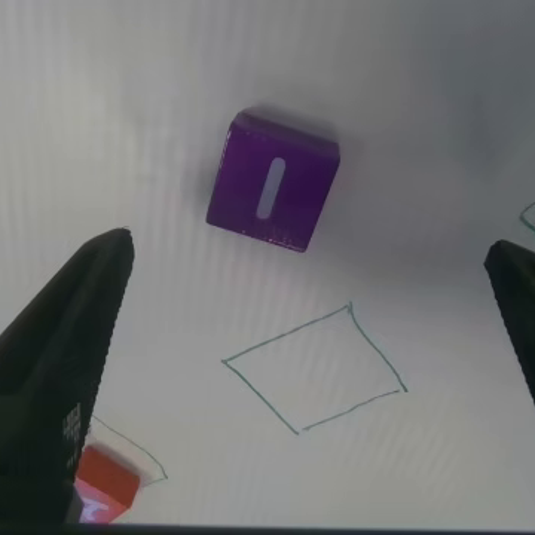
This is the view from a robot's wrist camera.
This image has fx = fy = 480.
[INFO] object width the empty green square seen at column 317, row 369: 4.9 cm.
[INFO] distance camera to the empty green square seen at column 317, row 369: 17.8 cm.
